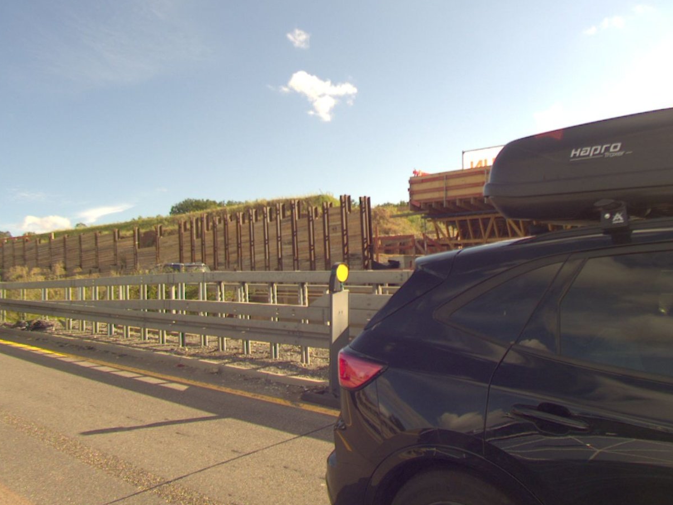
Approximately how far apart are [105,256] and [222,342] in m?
39.1

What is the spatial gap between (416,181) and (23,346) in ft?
59.5

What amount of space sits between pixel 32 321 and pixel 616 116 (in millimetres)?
15168

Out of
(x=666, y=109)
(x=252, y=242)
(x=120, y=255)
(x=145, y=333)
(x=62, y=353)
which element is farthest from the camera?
(x=120, y=255)

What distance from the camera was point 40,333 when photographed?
41.7 feet

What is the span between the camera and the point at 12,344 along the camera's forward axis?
37.6ft

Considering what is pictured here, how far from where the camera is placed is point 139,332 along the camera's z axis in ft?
40.8

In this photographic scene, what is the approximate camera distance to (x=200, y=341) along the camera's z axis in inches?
411

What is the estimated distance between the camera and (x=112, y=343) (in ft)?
35.4

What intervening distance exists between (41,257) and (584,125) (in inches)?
2284

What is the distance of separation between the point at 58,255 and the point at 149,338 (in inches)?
1753

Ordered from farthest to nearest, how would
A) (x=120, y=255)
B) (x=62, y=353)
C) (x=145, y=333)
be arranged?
(x=120, y=255) > (x=145, y=333) > (x=62, y=353)

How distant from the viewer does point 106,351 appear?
9.99m

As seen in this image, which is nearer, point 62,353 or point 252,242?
point 62,353

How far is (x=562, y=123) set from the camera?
2275 mm

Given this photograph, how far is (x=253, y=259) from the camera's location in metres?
33.0

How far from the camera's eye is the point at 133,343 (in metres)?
10.6

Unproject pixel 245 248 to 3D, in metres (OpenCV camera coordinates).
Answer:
(-5.47, -0.19, 33.32)

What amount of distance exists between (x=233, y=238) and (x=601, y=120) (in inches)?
1293

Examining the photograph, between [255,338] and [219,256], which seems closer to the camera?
[255,338]

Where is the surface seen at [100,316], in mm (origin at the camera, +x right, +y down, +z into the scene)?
(-4866, 1289, 11375)

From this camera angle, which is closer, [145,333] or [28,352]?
[28,352]

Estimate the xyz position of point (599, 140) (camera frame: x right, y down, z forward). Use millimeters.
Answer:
(1004, -417, 2139)
